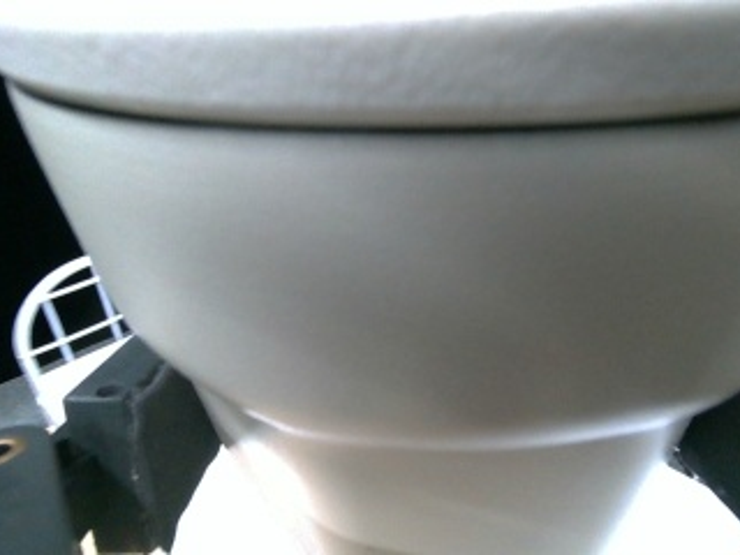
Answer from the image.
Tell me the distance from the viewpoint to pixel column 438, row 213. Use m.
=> About 0.039 meters.
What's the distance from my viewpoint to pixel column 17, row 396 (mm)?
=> That's 1372 millimeters.
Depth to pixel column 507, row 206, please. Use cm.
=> Approximately 3.8 centimeters.
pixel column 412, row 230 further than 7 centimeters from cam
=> No.
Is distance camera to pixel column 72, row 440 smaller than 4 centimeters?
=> No.
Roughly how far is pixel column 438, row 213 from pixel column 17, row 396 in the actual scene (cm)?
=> roughly 166.2 centimeters
